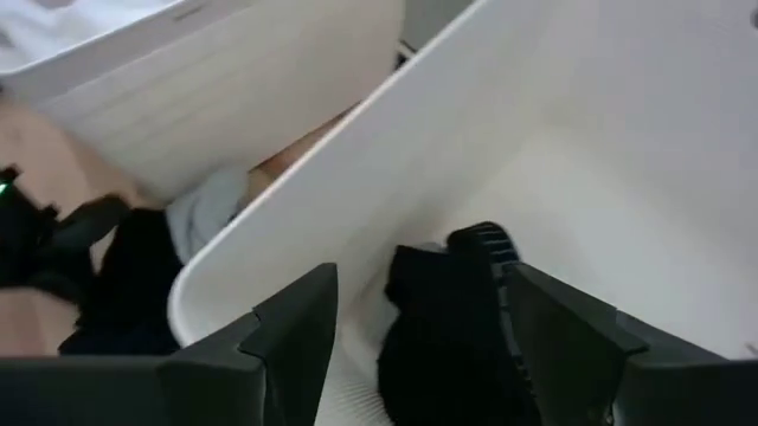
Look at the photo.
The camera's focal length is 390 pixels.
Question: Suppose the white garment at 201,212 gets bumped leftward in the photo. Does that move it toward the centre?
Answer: no

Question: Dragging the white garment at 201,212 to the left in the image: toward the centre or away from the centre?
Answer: away from the centre

